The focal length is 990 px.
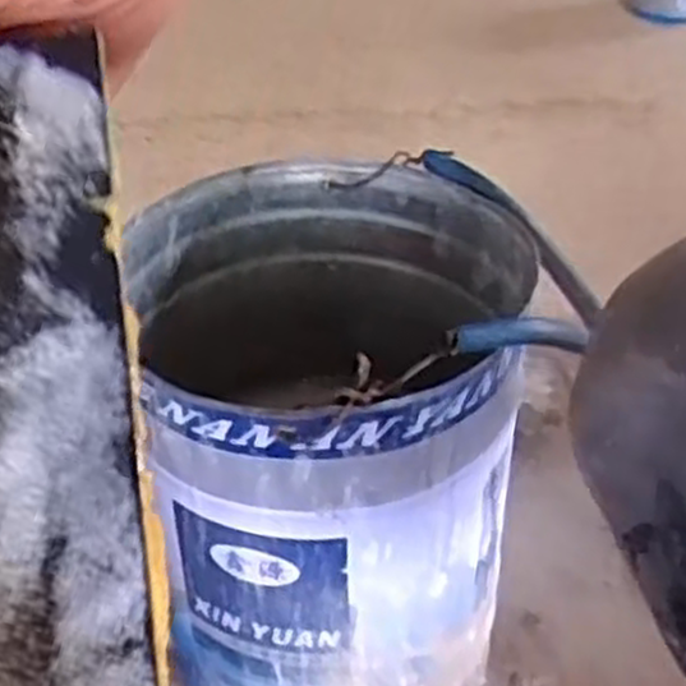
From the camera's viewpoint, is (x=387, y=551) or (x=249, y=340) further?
(x=249, y=340)

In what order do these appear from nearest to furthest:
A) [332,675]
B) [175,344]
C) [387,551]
[387,551] < [332,675] < [175,344]

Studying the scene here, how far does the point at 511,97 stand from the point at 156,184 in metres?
0.53

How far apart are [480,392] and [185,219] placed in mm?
256

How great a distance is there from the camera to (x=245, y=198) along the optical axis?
0.71 meters

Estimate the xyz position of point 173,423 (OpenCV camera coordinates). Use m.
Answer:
(-0.093, 0.044, 0.542)

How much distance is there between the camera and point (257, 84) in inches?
54.91

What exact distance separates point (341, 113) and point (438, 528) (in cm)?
100.2

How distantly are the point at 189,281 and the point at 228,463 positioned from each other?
9.13 inches

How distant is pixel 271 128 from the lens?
4.765ft

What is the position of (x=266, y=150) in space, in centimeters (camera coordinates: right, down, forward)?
(-11.4, -28.8, 146.5)

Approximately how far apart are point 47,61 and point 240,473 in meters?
0.44

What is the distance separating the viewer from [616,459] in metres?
0.41

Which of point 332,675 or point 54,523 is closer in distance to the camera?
point 54,523

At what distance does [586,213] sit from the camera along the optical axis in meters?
1.45

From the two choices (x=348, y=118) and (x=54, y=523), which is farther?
(x=348, y=118)

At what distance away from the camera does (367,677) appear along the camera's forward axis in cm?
65.7

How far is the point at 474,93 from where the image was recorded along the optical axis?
1.47m

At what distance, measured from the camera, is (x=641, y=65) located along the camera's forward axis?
1.51m

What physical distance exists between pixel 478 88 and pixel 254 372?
818mm

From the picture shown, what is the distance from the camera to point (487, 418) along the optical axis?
58.2 centimetres

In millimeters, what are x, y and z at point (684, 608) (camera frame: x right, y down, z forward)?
(128, 100, 402)

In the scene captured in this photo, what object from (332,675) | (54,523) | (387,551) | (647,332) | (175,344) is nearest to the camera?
(54,523)
